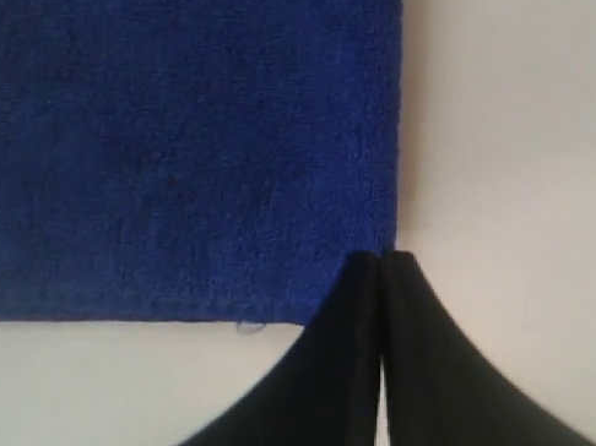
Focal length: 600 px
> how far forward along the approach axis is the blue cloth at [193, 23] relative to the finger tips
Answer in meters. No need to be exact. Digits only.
0.06
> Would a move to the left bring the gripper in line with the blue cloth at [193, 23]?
yes
